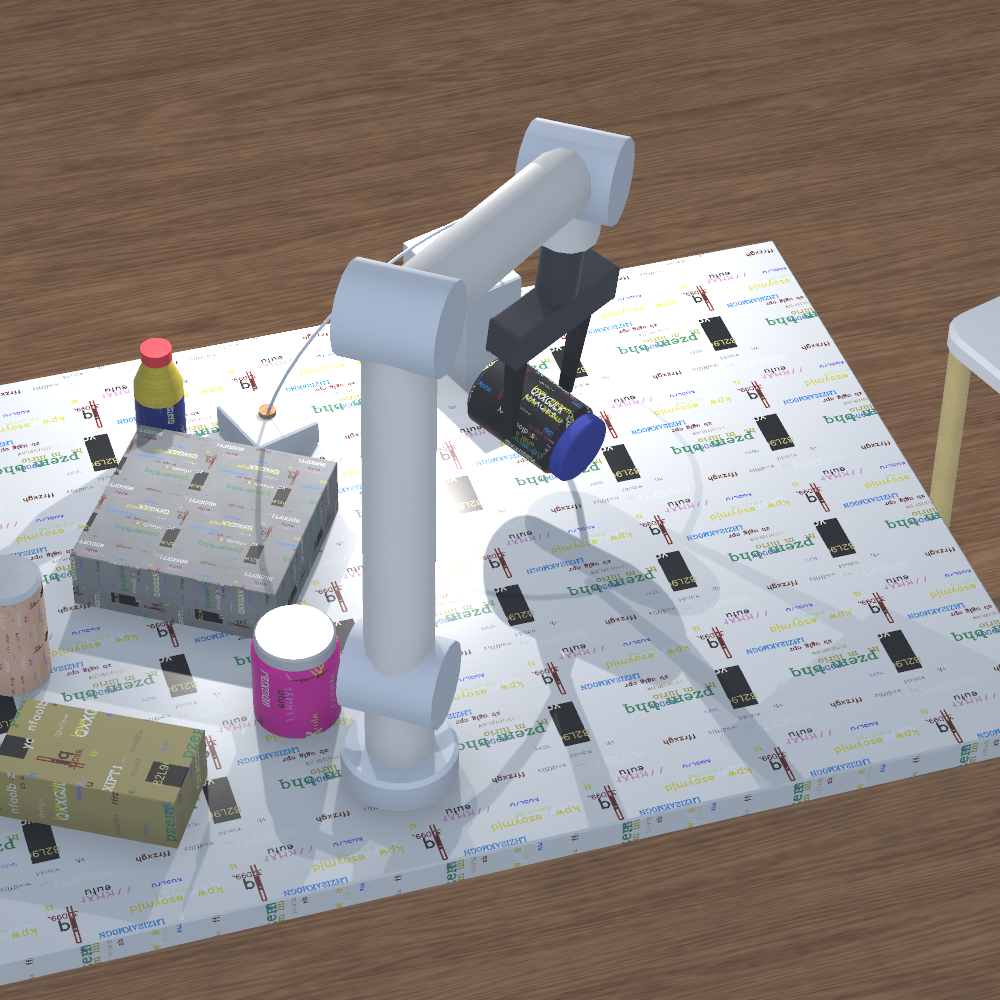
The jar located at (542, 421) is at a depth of 10 feet.
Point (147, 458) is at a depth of 10 feet.
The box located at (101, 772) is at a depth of 9 feet.
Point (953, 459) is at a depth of 13 feet.
